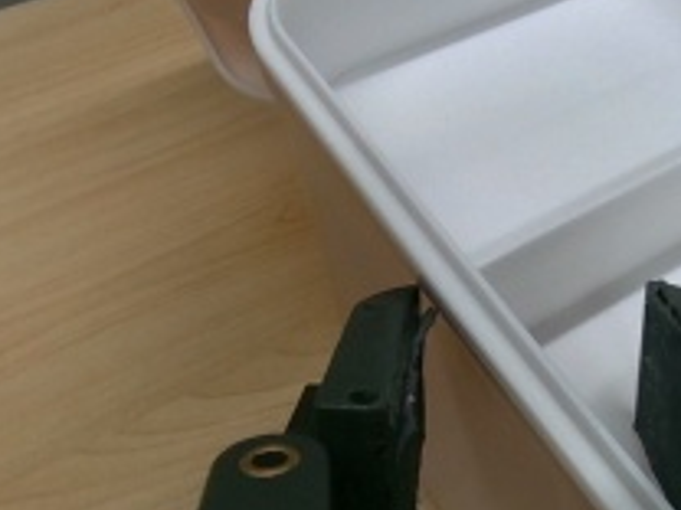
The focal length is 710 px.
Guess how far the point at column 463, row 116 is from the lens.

5.9 inches

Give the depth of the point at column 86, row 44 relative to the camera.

13.8 inches

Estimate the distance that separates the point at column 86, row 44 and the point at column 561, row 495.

13.1 inches

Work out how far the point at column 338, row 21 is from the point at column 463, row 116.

1.2 inches

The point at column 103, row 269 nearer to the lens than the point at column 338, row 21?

No

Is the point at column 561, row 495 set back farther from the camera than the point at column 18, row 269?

No

